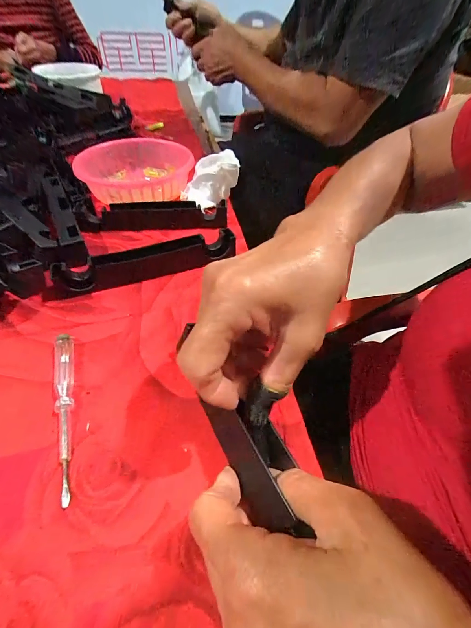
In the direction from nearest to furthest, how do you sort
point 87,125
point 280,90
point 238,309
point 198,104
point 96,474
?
point 238,309, point 96,474, point 280,90, point 87,125, point 198,104

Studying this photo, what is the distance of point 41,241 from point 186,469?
290 millimetres

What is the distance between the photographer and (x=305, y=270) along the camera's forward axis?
0.165 m

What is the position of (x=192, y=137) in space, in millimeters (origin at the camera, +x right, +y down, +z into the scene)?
(-101, -418, 693)

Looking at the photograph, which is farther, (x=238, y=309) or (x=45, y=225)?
(x=45, y=225)

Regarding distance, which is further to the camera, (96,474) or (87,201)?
(87,201)

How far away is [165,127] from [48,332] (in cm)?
60.5

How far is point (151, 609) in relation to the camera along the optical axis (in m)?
0.153

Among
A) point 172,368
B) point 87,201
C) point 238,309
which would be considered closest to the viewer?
point 238,309

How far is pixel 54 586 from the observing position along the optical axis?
158mm

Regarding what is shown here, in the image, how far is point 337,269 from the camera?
0.171m

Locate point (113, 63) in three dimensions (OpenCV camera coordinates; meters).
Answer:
(-0.746, -1.528, 1.783)

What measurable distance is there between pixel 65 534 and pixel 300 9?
3.472ft

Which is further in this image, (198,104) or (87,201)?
(198,104)

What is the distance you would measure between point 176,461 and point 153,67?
7.580ft

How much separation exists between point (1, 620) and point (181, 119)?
2.675 feet

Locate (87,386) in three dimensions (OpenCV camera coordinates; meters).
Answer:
(-0.122, 0.060, 0.242)

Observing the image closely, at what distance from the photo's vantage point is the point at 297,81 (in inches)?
20.06

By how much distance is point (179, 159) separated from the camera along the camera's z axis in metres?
0.484

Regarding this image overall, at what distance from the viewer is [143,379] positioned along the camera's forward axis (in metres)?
0.243

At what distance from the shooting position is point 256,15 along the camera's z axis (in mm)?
1378

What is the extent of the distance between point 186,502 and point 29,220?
1.141 feet

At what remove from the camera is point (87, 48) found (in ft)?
3.323
